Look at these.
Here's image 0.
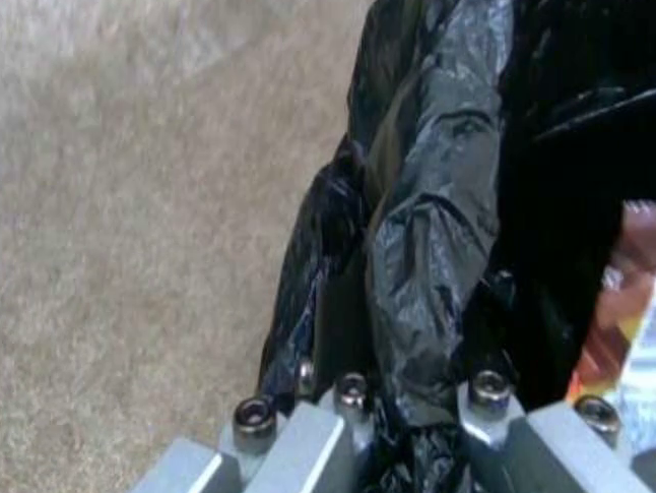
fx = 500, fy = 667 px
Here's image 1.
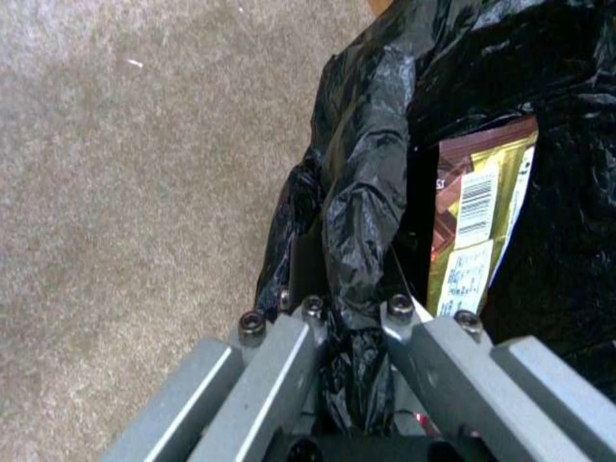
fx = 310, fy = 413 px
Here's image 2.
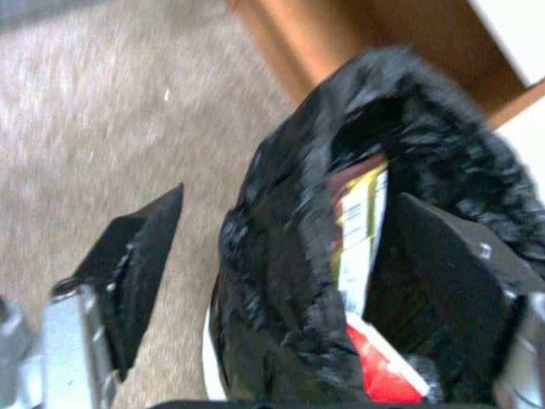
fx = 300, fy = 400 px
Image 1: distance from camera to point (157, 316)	276 mm.
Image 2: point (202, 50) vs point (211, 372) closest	Point (211, 372).
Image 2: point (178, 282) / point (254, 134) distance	218 mm.
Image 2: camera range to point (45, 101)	348 mm.
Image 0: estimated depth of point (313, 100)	459 mm.
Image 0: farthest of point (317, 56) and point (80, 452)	Point (317, 56).
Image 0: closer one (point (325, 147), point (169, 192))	Point (169, 192).
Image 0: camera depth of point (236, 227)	396 mm.
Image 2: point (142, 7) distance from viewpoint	456 mm.
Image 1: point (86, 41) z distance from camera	290 mm.
